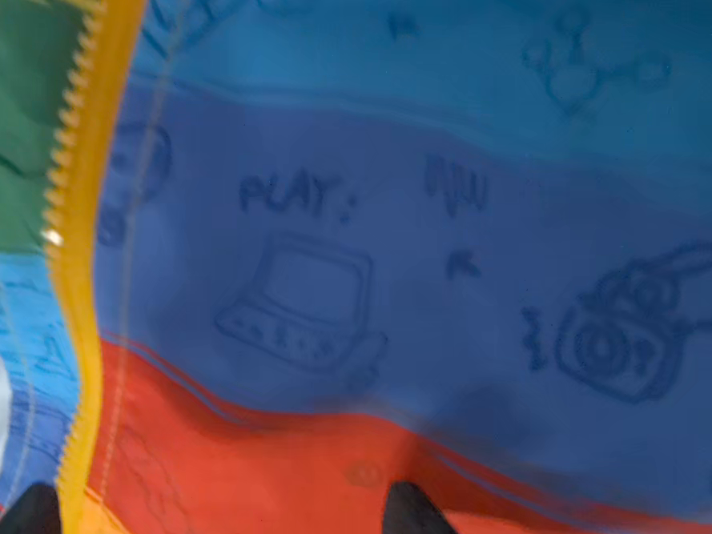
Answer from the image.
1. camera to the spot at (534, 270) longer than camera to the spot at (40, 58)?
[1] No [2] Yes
2
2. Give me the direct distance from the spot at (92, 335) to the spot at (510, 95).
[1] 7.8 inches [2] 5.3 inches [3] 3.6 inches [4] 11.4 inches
3
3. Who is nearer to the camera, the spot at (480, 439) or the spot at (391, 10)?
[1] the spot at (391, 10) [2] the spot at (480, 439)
1
